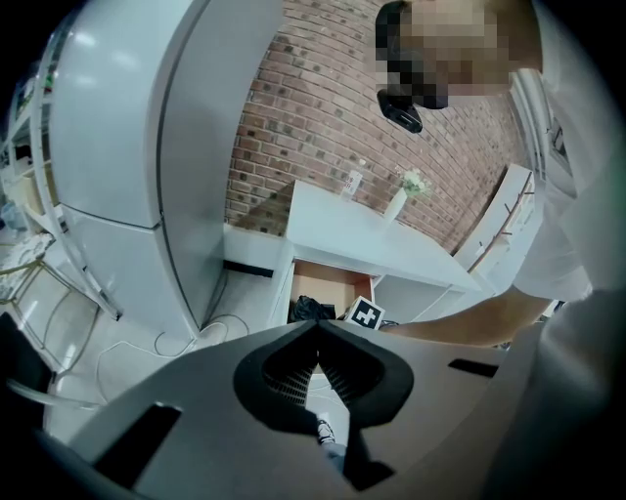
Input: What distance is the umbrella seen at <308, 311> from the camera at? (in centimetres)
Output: 35.4 centimetres
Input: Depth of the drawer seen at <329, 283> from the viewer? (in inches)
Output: 21.2 inches
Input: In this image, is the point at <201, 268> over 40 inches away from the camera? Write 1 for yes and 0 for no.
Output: 0
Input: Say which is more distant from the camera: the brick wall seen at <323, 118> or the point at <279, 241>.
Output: the point at <279, 241>
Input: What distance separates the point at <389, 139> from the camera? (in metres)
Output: 0.654 metres
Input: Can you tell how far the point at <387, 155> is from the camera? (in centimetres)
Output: 71.1 centimetres
